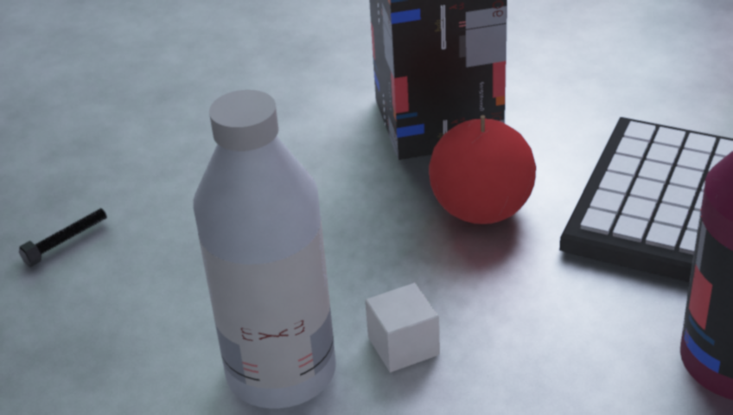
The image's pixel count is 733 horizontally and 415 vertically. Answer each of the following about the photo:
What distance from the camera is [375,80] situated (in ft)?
2.672

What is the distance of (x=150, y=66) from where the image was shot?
88.4 cm

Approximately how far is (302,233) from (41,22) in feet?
1.578

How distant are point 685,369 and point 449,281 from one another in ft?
0.459

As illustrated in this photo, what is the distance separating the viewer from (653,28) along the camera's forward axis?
885mm

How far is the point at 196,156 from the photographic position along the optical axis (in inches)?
31.17

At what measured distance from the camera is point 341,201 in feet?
2.442

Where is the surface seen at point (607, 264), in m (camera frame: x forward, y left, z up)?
(0.685, -0.139, -0.033)

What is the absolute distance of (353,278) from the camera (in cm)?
68.8

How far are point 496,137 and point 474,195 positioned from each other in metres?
0.036

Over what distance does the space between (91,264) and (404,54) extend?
228mm

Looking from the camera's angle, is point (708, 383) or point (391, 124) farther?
point (391, 124)

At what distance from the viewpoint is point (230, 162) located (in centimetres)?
53.6

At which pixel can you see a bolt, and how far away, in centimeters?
[67,233], 72.3 centimeters

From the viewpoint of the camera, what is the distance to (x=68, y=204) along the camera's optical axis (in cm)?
75.9

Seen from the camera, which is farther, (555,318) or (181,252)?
(181,252)

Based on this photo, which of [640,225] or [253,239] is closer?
[253,239]

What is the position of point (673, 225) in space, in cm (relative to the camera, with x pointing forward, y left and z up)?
(68.4, -17.7, -1.0)
